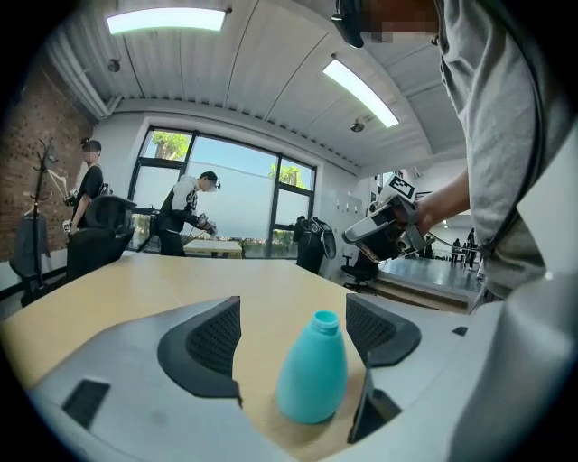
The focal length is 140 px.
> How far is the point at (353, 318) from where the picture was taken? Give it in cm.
Somewhere near 7.8 centimetres.
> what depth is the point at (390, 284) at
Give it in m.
The point at (390, 284) sits about 1.884 metres away.
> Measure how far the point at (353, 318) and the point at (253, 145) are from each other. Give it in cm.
I'd say 268.8 centimetres.
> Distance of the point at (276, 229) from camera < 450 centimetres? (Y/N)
Y
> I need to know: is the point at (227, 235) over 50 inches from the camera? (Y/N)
Y
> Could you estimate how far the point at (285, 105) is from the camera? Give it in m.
Somewhere near 1.553 metres.
